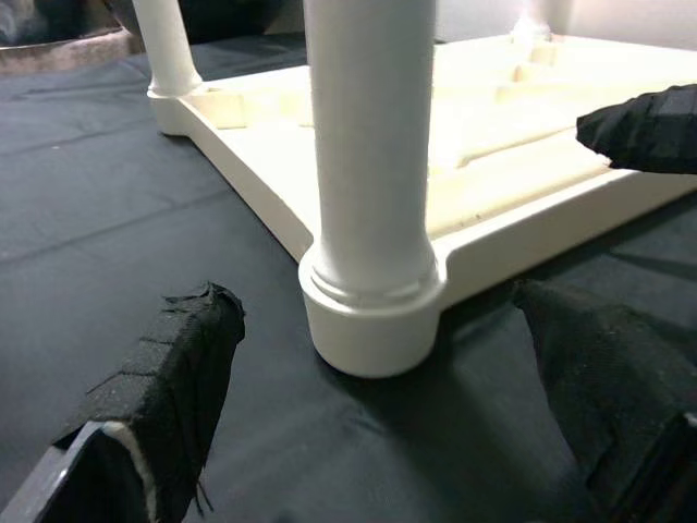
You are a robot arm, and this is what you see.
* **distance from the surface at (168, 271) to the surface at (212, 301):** 6.6 inches
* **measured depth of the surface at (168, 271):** 9.5 inches
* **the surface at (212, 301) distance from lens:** 3.5 inches
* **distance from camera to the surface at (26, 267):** 9.8 inches
